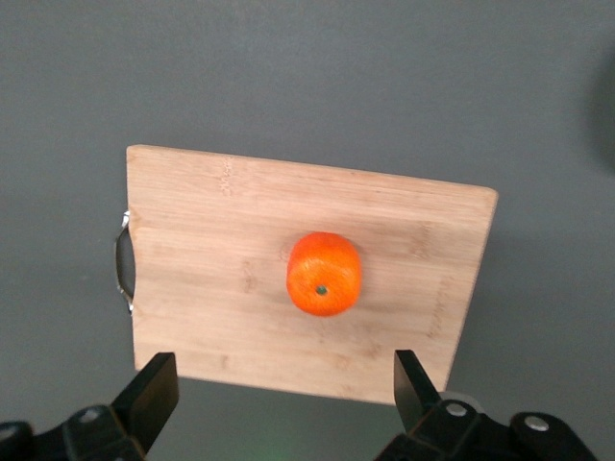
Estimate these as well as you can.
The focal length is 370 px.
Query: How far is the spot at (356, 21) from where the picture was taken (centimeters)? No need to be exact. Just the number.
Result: 30
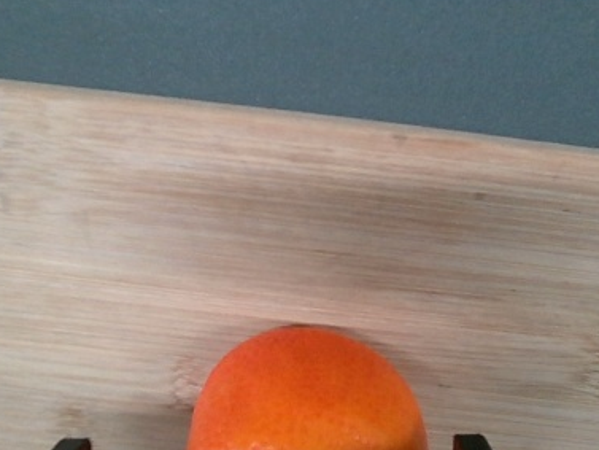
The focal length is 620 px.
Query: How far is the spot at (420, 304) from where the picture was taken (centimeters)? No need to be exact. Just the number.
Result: 17
